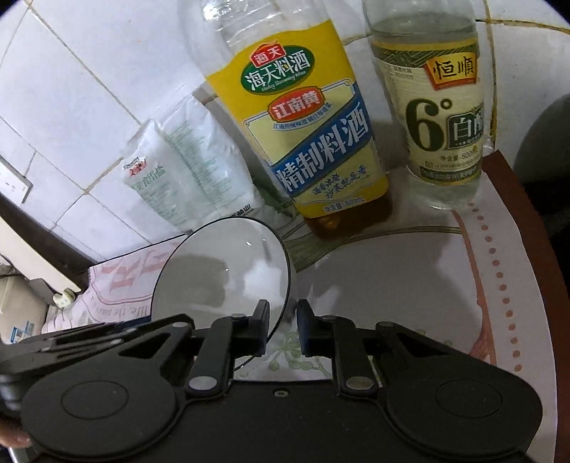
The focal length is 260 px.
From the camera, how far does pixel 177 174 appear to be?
8.10 inches

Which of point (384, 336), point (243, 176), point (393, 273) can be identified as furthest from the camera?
point (243, 176)

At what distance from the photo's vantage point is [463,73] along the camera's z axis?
0.296 ft

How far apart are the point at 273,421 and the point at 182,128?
0.20 metres

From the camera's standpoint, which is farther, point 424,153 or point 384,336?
point 424,153

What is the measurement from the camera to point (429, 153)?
0.478 ft

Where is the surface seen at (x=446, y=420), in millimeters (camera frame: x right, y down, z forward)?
(35, 37, 39)

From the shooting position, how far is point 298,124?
13.5 centimetres

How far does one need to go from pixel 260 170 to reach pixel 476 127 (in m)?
0.17

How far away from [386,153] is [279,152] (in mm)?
110

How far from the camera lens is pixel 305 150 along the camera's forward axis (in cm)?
15.0

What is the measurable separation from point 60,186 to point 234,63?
313mm

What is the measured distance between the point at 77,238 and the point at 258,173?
0.37 meters

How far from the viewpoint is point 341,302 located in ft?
0.63

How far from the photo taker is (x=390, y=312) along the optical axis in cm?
17.0

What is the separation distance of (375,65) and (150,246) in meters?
0.36

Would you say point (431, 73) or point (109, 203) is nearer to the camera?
point (431, 73)

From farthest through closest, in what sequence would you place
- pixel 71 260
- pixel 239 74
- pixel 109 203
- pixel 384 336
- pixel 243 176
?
1. pixel 71 260
2. pixel 109 203
3. pixel 243 176
4. pixel 239 74
5. pixel 384 336

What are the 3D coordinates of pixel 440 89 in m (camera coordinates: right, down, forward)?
(0.085, -0.084, 0.103)

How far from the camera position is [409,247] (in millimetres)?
185

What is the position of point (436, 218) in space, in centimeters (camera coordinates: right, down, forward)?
(12.3, -2.3, 18.4)
